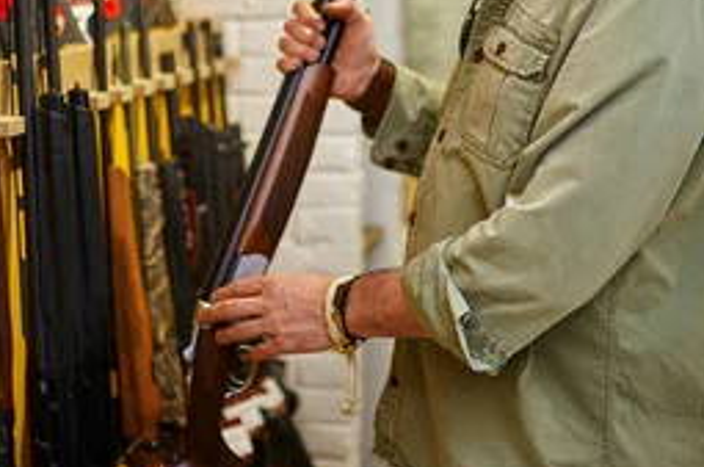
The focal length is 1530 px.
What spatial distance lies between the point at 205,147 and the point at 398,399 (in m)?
0.97

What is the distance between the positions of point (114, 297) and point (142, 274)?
87mm

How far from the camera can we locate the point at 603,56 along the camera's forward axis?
1.71 metres

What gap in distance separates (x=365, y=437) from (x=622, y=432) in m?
1.93

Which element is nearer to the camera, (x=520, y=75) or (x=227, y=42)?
(x=520, y=75)

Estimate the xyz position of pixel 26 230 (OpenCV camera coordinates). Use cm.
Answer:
(-45, 0, 213)

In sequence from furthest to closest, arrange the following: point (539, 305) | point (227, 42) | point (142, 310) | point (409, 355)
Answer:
point (227, 42)
point (142, 310)
point (409, 355)
point (539, 305)

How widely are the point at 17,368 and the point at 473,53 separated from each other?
0.88 m

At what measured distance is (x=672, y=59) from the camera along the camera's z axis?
170 cm

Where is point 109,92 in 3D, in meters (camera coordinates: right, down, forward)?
(-0.39, -0.23, 2.47)

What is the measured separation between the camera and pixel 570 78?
1.73 meters

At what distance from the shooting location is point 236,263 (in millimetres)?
2088

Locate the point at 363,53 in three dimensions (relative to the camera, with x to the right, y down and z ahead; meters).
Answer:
(0.02, -0.27, 2.28)

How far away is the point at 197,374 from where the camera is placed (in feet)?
6.67

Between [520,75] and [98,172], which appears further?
[98,172]

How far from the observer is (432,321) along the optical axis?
175cm

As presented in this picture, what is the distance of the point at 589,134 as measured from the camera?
169 centimetres

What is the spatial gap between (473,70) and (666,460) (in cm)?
55

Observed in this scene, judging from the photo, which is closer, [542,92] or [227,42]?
[542,92]

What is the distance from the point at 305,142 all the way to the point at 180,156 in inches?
28.8

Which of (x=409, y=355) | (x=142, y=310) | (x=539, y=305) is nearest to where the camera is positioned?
(x=539, y=305)

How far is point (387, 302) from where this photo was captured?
1812 mm

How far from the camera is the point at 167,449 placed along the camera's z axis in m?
2.55
